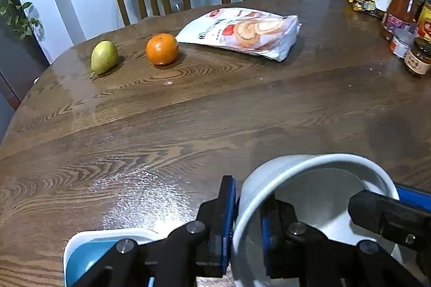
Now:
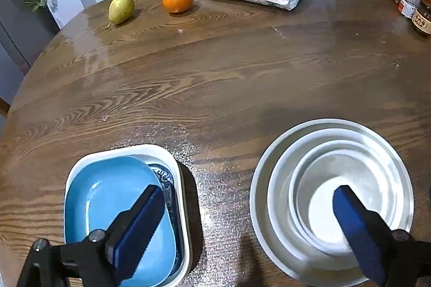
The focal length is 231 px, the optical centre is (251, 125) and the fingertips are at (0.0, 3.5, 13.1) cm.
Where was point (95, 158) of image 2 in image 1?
[91, 236]
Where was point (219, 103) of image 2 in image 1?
[211, 177]
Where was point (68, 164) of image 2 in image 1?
[63, 232]
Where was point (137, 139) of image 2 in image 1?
[129, 214]
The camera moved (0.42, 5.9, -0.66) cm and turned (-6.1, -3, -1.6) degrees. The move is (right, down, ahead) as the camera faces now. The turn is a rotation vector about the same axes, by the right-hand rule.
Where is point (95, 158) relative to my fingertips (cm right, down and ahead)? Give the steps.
Same point in image 1: (91, 236)
Lens distortion: too large to triangulate
Estimated depth ≈ 20.5 cm
Right of the camera ≈ -16.8 cm
Down from the camera ≈ 3.6 cm
Offset = (right, down, depth) − fingertips = (-16.8, 3.6, 20.5) − (0.0, 3.5, 13.1) = (-16.8, 0.1, 7.4) cm
Between the fingers? no
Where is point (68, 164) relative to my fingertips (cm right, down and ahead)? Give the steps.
Same point in image 1: (63, 232)
Lens distortion: too large to triangulate
Estimated depth ≈ 23.4 cm
Right of the camera ≈ -24.5 cm
Down from the camera ≈ 5.3 cm
Offset = (right, down, depth) − fingertips = (-24.5, 5.3, 23.4) − (0.0, 3.5, 13.1) = (-24.5, 1.8, 10.3) cm
Between the fingers? no
